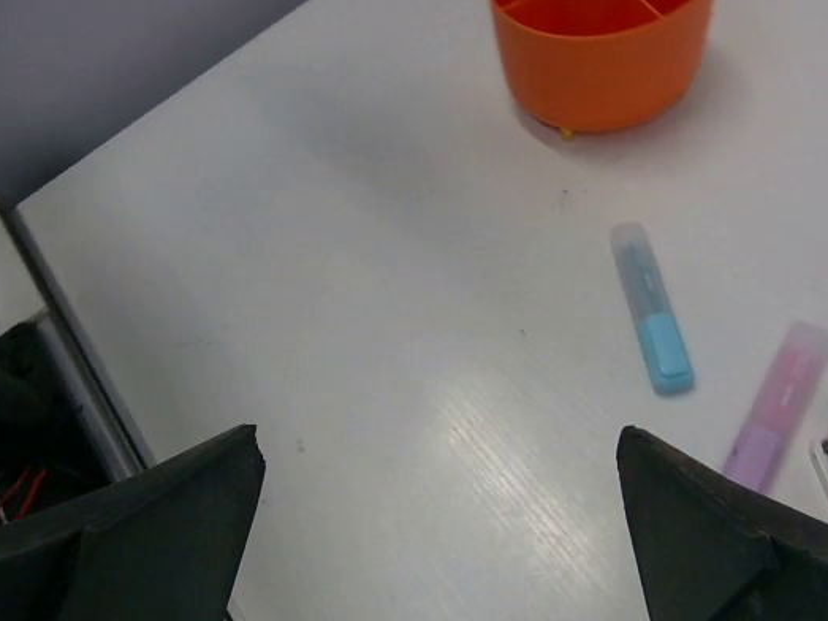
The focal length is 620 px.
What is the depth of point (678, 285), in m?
0.394
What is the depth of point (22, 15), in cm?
51.7
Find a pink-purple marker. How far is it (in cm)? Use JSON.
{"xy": [776, 411], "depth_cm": 33.8}
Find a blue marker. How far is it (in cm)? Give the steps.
Location: (672, 374)
Edge pixels: (632, 314), (668, 303)
Size in the image = √((668 − 632)² + (314 − 303)²) = 38 px
Actual size ≈ 2.2 cm
Distance from the camera = focal length × actual size ÷ size in the image = 620 × 2.2 ÷ 38 = 35.9 cm
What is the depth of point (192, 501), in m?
0.112
